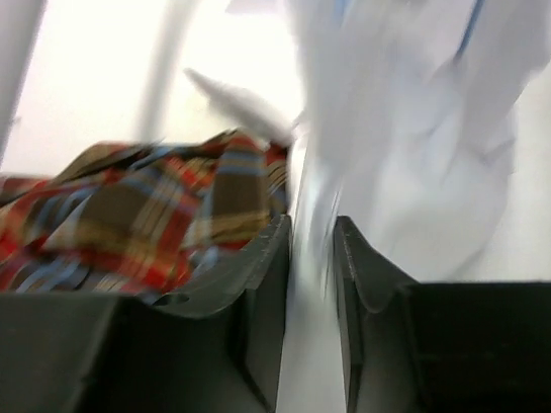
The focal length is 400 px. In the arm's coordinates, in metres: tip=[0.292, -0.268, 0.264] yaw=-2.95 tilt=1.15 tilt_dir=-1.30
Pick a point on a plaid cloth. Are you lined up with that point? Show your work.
Plaid cloth: pixel (138, 220)
Going straight down, the gripper lands at: (310, 223)
Gap right in the picture ~ -0.185 m
Gap up in the picture ~ 0.031 m
Picture right, in the arm's axes = (cos(yaw), sin(yaw)) = (cos(-2.95), sin(-2.95)) = (-0.982, -0.190)
Picture up, in the arm's axes = (-sin(yaw), cos(yaw)) = (0.190, -0.982)
Move = gap right * picture right + gap up * picture up = -0.185 * (-0.982, -0.190) + 0.031 * (0.190, -0.982) = (0.188, 0.005) m
Goal = tip + move = (0.292, -0.268) + (0.188, 0.005) = (0.480, -0.263) m
Distance to move = sqrt(0.188**2 + 0.005**2) = 0.188 m
Lined up (within 0.02 m)? 0.188 >= 0.02, so no
